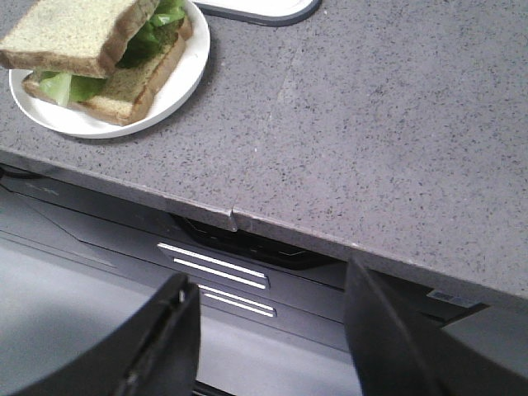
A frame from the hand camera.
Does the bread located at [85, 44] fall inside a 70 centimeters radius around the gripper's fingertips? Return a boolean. True
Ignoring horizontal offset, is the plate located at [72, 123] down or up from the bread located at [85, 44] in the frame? down
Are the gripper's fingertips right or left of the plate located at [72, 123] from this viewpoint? right
